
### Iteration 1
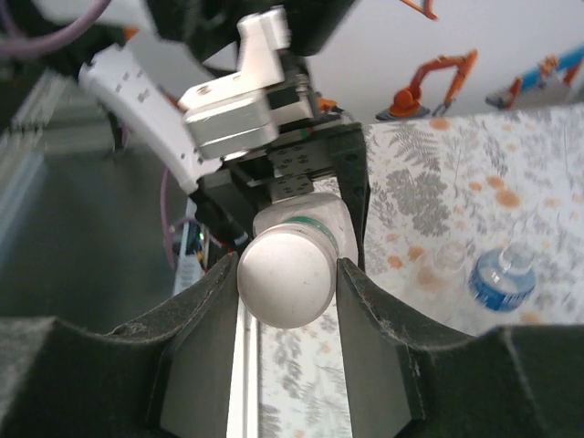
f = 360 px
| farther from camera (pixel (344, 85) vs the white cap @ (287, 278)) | pixel (344, 85) |
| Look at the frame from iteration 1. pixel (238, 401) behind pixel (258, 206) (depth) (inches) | 8 |

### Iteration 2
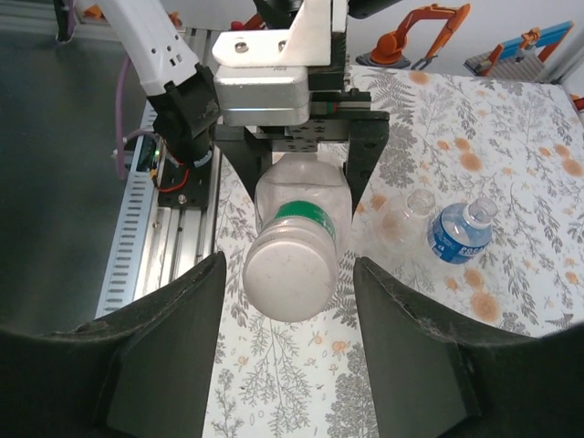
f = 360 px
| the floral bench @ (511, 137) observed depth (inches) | 27 |
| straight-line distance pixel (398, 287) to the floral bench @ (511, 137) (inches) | 28 |
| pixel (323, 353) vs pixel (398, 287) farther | pixel (323, 353) |
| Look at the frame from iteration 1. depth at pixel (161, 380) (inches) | 2 |
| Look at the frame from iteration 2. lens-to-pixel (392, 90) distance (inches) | 27 |
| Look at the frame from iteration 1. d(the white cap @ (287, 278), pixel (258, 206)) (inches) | 5 |
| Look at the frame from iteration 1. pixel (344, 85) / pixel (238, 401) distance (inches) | 25 |
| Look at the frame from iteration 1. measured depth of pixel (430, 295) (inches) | 21 |
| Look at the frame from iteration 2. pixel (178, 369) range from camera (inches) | 3 |
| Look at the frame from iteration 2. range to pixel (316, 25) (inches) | 6 |
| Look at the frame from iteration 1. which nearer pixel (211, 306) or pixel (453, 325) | pixel (211, 306) |
